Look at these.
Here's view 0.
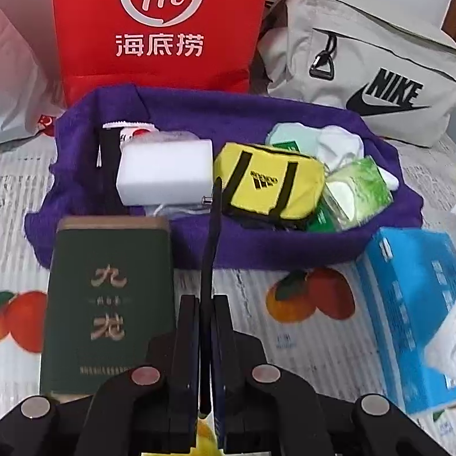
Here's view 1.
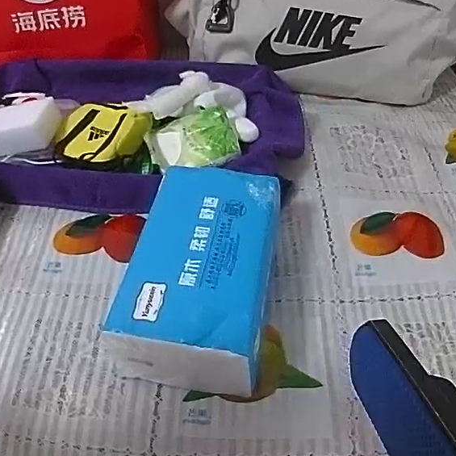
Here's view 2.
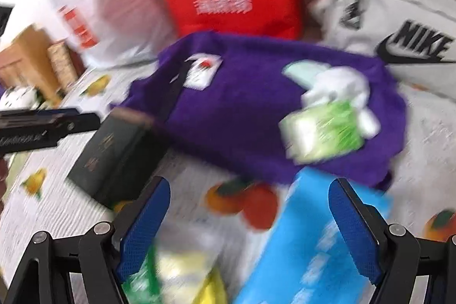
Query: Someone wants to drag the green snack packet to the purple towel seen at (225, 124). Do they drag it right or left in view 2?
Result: Left.
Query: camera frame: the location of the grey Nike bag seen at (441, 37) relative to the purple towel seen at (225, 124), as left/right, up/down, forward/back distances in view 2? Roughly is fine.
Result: Right: 29cm, up: 12cm, back: 7cm.
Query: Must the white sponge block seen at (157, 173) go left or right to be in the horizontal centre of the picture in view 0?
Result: Right.
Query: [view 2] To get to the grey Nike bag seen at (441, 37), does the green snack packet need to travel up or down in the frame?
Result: Up.
